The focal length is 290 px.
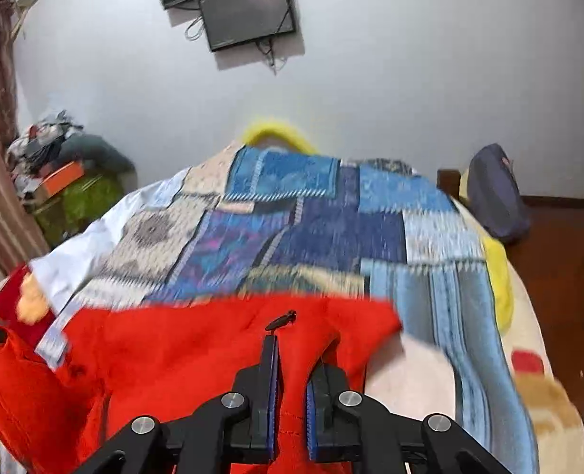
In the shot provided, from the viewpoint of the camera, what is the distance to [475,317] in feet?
0.995

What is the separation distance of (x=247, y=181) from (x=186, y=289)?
0.323 m

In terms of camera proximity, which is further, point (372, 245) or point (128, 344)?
point (372, 245)

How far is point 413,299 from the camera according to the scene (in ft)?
1.132

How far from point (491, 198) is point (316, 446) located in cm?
144.4

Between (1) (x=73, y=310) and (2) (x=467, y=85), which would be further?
(2) (x=467, y=85)

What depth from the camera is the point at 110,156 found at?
1.403m

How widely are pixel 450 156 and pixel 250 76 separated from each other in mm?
1067

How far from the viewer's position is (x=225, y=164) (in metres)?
0.714

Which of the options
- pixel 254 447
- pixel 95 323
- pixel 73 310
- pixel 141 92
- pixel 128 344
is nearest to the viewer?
pixel 254 447

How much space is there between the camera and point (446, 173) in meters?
0.762

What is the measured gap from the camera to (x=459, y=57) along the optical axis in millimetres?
1015

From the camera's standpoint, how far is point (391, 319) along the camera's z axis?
0.240 m

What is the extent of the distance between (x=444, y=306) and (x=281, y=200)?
0.410 m

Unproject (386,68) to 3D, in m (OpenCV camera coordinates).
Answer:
(0.431, -0.785, 1.133)

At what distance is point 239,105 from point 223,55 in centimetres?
27.7

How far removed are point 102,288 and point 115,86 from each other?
4.528 ft

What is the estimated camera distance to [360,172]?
2.086ft

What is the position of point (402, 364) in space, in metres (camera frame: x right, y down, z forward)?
(0.111, 0.125, 0.255)

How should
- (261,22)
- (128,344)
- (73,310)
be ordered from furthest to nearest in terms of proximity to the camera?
(261,22), (73,310), (128,344)

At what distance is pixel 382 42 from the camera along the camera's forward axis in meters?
1.061

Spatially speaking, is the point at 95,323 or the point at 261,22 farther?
the point at 261,22

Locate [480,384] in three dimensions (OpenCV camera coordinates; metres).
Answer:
(0.184, 0.137, 0.211)
